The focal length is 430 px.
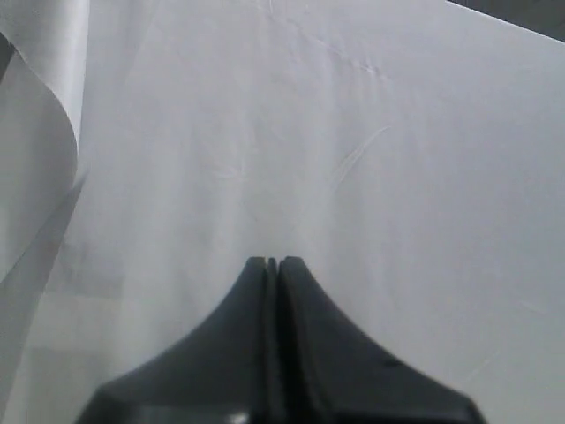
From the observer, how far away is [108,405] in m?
0.049

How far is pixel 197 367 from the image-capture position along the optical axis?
0.063 metres

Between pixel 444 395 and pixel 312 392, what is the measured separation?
1.7cm

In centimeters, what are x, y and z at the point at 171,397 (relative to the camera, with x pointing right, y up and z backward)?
(-1.3, -2.5, -5.3)

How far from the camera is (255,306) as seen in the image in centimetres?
8.7

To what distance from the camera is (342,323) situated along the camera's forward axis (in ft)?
0.274

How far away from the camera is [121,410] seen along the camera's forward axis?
0.158 ft

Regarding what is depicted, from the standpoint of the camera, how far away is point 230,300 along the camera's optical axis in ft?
0.294

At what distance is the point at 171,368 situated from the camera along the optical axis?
63mm

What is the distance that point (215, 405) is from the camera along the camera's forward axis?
0.166 ft

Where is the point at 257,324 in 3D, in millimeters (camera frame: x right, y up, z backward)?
(-4, -25, -81)

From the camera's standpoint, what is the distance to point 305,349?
0.071 metres

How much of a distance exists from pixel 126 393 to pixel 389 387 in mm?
34

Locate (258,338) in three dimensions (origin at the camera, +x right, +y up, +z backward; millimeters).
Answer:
(-4, -25, -76)
